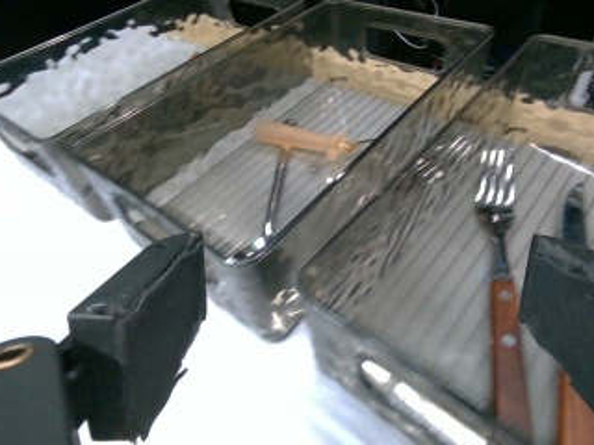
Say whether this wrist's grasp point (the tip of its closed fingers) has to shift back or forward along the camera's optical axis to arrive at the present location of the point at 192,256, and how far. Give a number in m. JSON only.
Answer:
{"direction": "back", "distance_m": 0.024}

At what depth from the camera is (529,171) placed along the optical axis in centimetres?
28.4

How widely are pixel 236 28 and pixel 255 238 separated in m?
0.302

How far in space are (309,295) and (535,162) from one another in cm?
23.1

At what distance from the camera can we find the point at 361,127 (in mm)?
347

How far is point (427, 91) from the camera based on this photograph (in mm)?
236

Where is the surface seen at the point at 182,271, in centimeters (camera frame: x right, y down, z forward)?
(-2.3, 1.0, 8.3)

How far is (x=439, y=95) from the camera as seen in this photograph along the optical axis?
0.813 ft

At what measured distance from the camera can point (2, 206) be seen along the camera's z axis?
0.346 meters

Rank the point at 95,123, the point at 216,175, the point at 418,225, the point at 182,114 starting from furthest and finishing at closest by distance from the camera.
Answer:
the point at 216,175 → the point at 182,114 → the point at 95,123 → the point at 418,225

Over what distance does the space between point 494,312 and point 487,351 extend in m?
0.021

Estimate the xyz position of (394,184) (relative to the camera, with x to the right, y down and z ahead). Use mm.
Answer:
(47, -18, 190)

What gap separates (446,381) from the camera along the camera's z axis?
0.197m

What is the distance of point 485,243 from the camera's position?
0.808 ft

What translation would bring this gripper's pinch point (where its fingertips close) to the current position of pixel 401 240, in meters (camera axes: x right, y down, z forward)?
(0.046, 0.004, 0.124)

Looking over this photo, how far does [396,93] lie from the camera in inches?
14.30

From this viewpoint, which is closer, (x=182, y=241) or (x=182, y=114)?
(x=182, y=241)

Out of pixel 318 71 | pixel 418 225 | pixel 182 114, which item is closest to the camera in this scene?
pixel 418 225

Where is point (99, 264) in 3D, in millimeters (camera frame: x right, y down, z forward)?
(-135, 29, 285)

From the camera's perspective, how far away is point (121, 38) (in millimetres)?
412

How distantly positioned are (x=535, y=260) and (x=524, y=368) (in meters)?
0.134

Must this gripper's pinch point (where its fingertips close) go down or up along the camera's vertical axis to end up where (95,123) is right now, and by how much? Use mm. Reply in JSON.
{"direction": "up", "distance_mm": 71}

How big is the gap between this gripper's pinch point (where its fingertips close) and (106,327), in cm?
6.7

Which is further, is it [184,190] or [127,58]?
[127,58]

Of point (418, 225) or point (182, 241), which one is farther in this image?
point (418, 225)

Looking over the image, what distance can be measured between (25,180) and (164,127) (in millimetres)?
160

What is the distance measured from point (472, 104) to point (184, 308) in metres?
0.210
